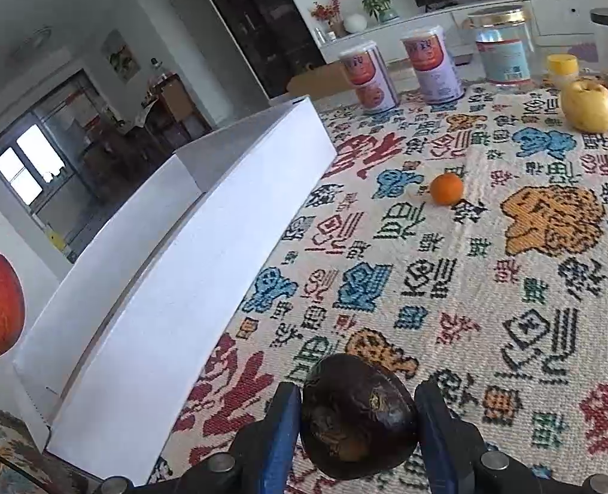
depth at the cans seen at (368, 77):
53.3 cm
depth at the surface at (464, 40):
222.2 cm
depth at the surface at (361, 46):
51.4 cm
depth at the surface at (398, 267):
28.7 cm
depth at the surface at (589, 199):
23.7 cm
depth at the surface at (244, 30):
303.2 cm
